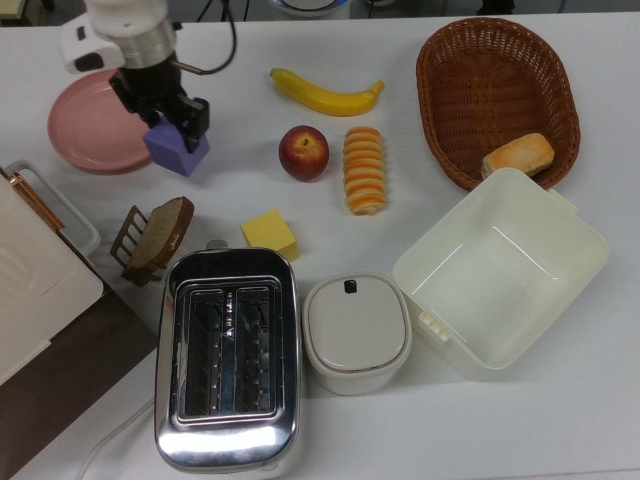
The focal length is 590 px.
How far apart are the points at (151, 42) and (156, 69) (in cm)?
4.4
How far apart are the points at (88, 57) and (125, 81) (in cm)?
6.2
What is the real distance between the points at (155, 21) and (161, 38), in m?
0.023
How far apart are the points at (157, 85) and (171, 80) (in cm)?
2.0
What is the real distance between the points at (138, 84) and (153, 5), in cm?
10.7
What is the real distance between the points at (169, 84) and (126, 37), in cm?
9.4
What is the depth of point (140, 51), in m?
0.670
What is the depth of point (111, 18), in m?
0.632
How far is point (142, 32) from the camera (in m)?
0.652
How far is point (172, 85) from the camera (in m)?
0.743
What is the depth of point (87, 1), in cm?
61.5
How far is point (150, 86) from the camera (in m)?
0.724
